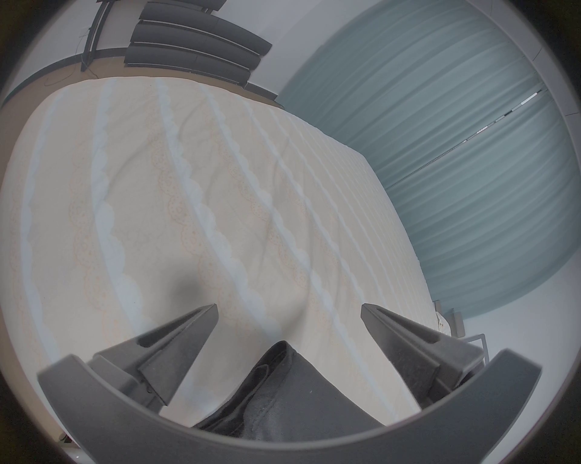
By my estimate, the spot at [427, 219] is 1119 millimetres from the camera.
The spot at [333, 210] and the spot at [184, 153] are 254 millimetres apart.
A straight line from the spot at [292, 272] to the spot at [427, 219] would be 1564 millimetres long.
